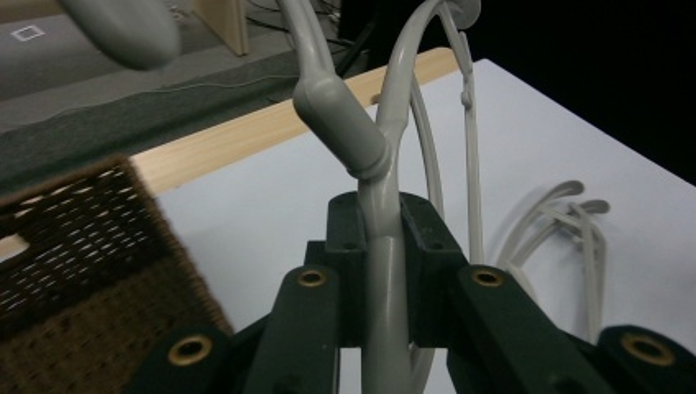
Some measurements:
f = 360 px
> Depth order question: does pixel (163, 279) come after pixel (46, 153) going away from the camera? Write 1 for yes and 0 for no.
0
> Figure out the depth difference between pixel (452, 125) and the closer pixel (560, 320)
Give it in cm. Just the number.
17.8
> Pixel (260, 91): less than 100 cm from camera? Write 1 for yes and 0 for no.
0
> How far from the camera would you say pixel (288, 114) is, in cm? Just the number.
54.9
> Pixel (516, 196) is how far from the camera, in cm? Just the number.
47.5
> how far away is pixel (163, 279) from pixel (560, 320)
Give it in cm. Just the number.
40.5
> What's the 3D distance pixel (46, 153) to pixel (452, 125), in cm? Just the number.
143.8
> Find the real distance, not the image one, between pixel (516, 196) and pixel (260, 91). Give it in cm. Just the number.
139.8
